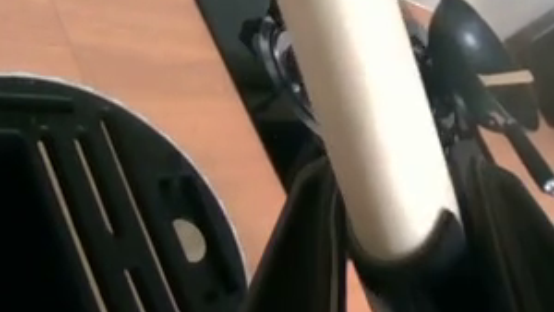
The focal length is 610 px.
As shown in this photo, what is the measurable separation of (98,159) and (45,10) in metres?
0.375

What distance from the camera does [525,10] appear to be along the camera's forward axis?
1766 millimetres

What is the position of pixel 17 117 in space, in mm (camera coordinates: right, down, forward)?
(-85, -12, 214)

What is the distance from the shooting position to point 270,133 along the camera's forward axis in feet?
2.382

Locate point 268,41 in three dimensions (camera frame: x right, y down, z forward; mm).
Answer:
(-8, -147, 796)

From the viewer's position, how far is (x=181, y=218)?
25.0 centimetres

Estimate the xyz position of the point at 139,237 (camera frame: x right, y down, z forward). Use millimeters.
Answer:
(-50, 30, 227)

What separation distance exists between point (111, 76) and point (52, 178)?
14.96 inches

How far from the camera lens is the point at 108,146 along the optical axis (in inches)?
9.18

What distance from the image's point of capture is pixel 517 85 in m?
1.108

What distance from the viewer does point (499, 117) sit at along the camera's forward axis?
0.993 m

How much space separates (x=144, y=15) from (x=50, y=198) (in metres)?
0.478

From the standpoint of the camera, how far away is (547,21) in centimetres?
189.4

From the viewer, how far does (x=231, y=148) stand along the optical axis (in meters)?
0.658

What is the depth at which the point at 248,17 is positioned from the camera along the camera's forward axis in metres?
0.815
